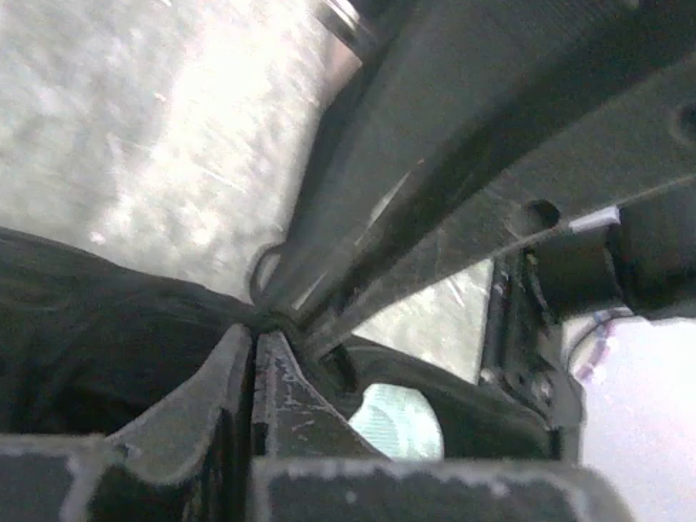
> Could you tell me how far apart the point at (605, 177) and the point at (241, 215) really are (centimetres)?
20.2 centimetres
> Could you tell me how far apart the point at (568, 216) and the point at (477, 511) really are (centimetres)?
9.8 centimetres
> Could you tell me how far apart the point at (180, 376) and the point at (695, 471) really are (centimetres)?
63.7 centimetres
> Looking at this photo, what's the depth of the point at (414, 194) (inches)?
Maybe 5.0 inches.
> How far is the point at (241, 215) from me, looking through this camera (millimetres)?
It's roughly 290 millimetres from the lens.
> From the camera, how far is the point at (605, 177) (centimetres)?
About 11.3 centimetres.
